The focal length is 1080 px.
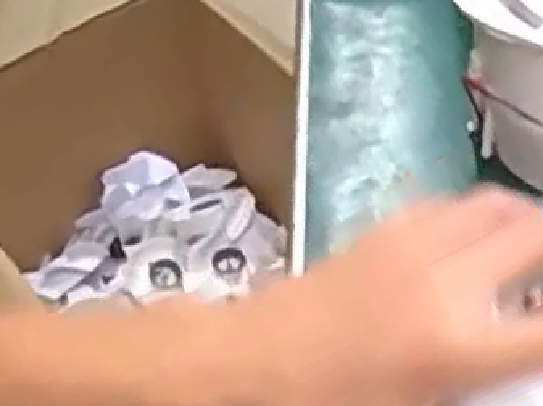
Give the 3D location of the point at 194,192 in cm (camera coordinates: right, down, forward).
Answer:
(-9.9, -1.4, 139.3)

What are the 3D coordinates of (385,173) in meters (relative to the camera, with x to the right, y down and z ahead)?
(0.057, -0.015, 0.540)

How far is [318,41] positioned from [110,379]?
0.29m

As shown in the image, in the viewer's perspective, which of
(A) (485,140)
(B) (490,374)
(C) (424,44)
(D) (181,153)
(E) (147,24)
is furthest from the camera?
(D) (181,153)

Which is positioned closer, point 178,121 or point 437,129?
point 437,129

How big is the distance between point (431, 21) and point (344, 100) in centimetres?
8.1

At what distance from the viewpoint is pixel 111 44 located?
117.8cm

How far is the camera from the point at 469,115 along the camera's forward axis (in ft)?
1.80

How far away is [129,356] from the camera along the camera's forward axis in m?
0.38

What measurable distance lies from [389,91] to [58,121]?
66.8cm

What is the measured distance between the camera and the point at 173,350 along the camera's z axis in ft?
1.26

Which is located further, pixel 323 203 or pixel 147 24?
pixel 147 24

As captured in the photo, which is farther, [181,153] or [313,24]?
[181,153]

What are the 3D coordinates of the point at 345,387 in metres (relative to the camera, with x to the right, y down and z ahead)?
(0.025, 0.063, 0.371)

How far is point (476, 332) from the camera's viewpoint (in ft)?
1.20

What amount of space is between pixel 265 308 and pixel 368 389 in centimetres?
4.7

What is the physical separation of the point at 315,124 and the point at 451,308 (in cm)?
21.9

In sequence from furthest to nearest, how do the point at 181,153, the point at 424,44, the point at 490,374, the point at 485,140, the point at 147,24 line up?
the point at 181,153
the point at 147,24
the point at 424,44
the point at 485,140
the point at 490,374

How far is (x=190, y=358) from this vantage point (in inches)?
14.97

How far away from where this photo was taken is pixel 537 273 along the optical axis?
39.6 cm

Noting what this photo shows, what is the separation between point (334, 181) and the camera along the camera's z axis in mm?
534

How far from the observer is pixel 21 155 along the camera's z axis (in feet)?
3.87

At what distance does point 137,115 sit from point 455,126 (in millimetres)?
714
